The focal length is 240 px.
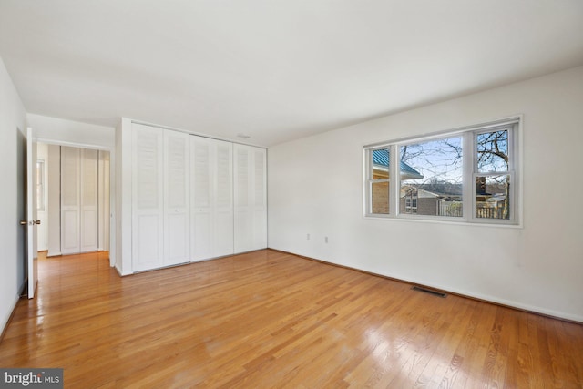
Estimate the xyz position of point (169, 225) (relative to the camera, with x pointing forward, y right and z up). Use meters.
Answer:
(4.27, -2.18, -0.56)

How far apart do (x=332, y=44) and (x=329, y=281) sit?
9.85ft

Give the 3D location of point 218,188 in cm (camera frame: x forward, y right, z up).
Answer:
(493, -152, 13)

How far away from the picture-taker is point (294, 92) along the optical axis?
2.88 m

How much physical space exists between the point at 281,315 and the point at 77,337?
6.01ft

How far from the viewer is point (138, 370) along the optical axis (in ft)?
5.61

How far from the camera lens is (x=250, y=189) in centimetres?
554

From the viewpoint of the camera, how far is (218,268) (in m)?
4.23

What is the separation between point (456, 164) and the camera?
3170mm

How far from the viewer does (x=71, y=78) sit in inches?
98.3

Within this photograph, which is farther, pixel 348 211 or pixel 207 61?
pixel 348 211

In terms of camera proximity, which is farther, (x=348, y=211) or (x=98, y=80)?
(x=348, y=211)

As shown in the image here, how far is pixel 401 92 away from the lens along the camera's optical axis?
9.46ft

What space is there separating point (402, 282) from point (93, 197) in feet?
22.1

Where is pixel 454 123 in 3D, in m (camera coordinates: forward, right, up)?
(3.07, 2.10, 0.92)

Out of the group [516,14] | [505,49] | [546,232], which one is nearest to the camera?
[516,14]

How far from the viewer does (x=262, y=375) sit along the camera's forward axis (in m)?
1.67

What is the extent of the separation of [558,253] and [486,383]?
5.79 feet

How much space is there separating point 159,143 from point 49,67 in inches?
73.5

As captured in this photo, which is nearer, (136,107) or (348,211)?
(136,107)

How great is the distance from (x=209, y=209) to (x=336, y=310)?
3.20m

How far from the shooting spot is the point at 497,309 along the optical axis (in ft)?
8.71

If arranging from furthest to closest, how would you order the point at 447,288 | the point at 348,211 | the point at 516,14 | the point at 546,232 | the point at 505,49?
1. the point at 348,211
2. the point at 447,288
3. the point at 546,232
4. the point at 505,49
5. the point at 516,14
